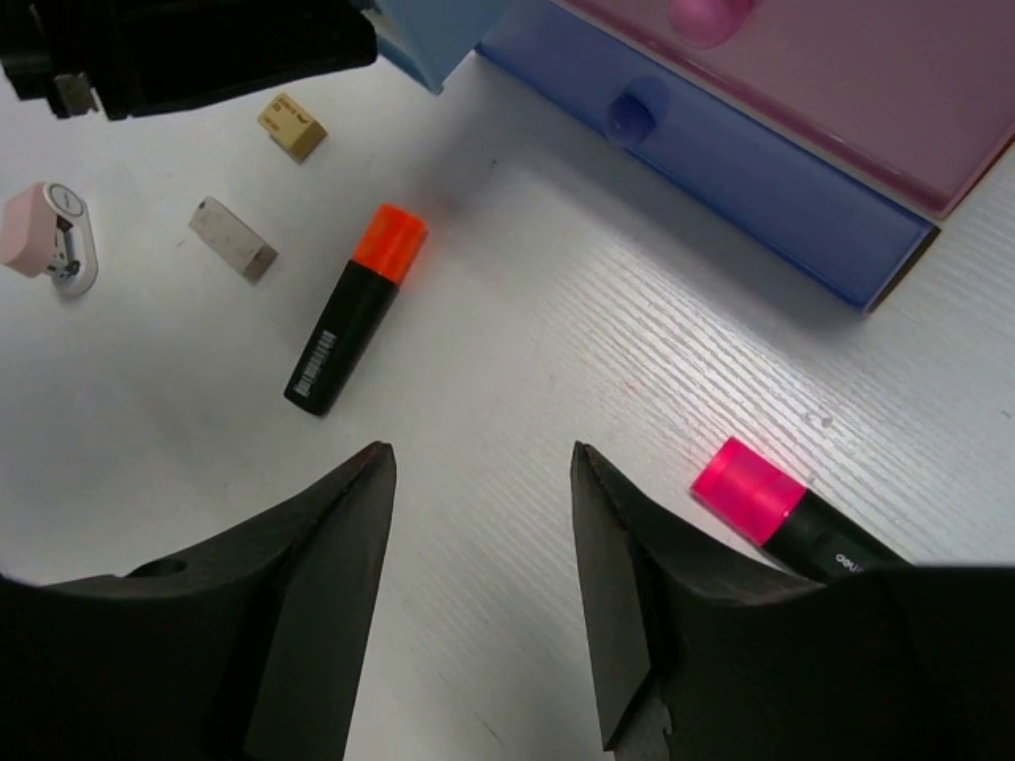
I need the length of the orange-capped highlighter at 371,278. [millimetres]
104 mm
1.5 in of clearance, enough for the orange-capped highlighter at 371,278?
Yep
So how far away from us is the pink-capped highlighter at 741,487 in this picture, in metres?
0.223 m
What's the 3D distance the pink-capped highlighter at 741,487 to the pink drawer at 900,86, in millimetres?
134 mm
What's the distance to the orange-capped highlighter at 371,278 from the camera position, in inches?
11.4 in
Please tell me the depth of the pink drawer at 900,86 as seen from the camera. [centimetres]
13.8 cm
